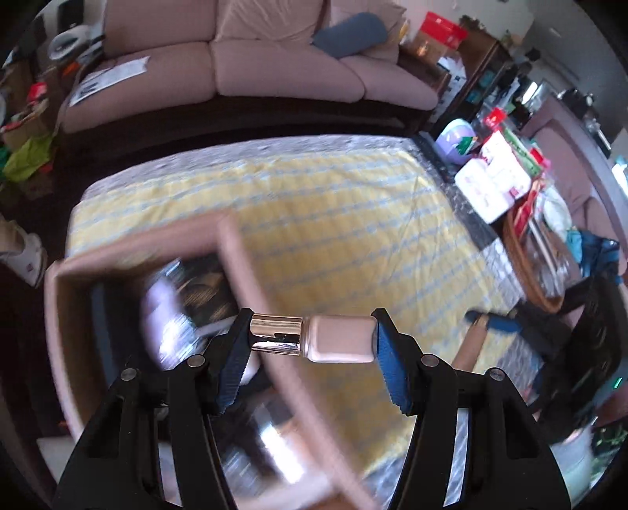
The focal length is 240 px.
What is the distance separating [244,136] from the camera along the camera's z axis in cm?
88.0

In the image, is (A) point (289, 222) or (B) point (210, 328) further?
(A) point (289, 222)

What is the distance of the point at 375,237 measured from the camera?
388mm

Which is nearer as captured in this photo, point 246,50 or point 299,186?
point 299,186

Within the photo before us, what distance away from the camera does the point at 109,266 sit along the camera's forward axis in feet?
0.628

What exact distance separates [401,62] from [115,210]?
1.777 metres

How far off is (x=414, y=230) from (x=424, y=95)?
1.137m

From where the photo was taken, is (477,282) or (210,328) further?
(477,282)

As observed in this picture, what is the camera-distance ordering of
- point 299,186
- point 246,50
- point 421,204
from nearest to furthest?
point 299,186, point 421,204, point 246,50

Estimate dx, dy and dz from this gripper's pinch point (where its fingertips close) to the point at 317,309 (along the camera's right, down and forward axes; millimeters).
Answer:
(7, 37, 172)

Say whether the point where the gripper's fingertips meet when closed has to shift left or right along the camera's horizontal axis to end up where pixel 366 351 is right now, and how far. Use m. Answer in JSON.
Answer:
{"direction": "right", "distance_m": 0.024}

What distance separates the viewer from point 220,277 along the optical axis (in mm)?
252

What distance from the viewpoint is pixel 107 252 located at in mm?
176

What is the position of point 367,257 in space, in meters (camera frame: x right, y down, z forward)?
(0.086, 0.007, 0.365)

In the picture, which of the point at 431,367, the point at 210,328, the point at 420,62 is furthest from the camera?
the point at 420,62

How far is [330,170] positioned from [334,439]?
41.1 centimetres

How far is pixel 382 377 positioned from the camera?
0.279m

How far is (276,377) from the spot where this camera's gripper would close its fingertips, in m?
0.130

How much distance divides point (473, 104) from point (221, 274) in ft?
9.467

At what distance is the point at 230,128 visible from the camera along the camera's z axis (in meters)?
0.811

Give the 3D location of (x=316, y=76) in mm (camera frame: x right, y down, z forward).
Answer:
(17, -682, 755)

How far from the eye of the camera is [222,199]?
33.7cm

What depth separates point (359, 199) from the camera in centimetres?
41.8

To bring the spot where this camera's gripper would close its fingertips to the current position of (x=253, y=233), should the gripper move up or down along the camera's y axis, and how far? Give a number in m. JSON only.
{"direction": "up", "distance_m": 0.061}

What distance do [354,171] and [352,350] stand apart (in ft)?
1.353

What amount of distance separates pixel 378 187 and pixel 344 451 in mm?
431

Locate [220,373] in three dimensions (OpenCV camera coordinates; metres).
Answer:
(-0.030, 0.039, 0.068)
